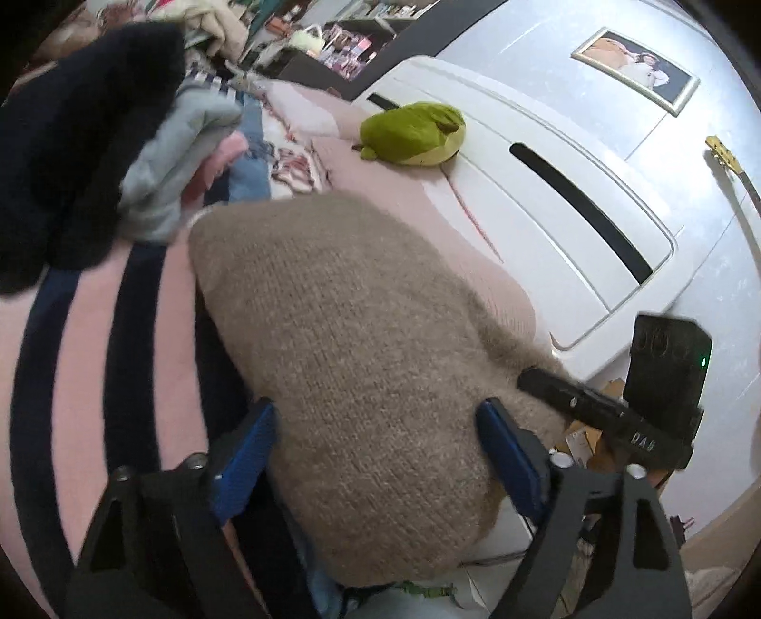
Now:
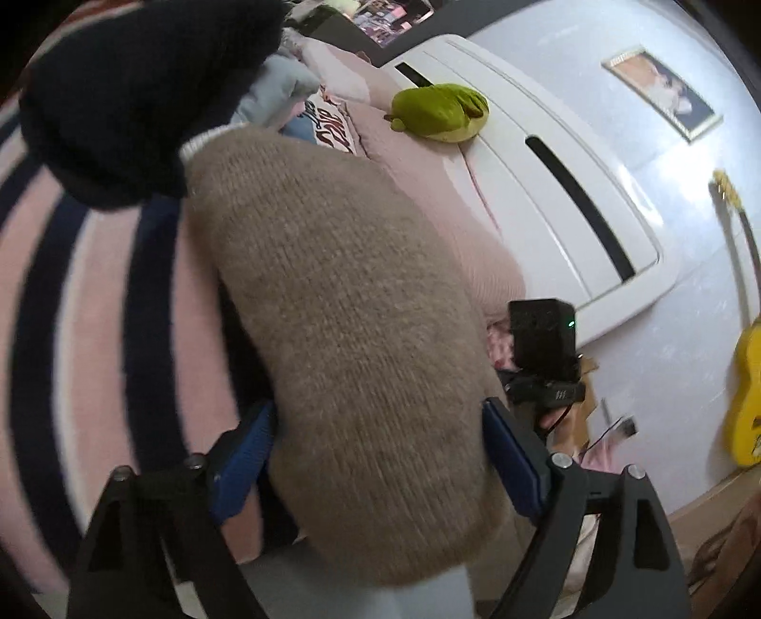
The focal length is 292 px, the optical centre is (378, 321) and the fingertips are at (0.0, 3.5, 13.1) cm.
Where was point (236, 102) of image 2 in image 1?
[137, 150]
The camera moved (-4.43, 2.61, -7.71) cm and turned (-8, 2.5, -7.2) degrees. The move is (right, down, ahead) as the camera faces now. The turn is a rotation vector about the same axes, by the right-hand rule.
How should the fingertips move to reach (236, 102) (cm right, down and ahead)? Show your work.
Match in image 1: (137, 150)
Lens distortion: too large to triangulate
Depth ~ 18.3 cm
Right of the camera ~ -12.7 cm
Down from the camera ~ -19.7 cm
Offset = (right, down, depth) - fingertips = (-12.7, -19.7, 18.3) - (0.0, 3.5, 13.1) = (-12.7, -23.2, 5.2) cm
Between the fingers? no
